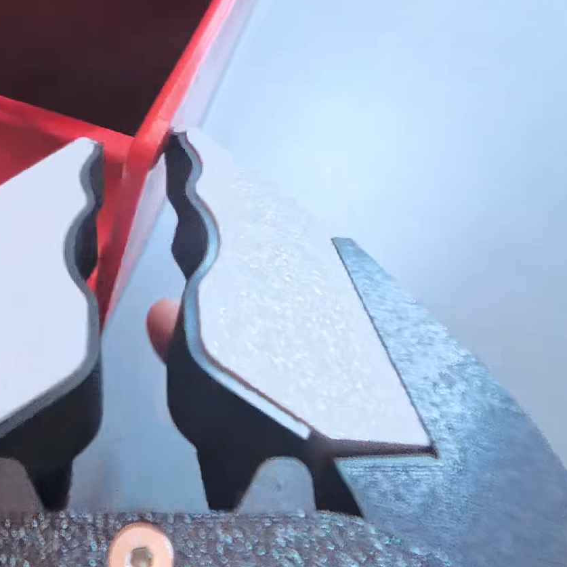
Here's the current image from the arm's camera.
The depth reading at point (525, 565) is 0.067 m.
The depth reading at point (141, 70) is 0.175 m.
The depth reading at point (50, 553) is 0.052 m.
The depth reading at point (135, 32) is 0.163 m.
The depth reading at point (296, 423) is 0.072 m.
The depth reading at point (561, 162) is 0.286 m.
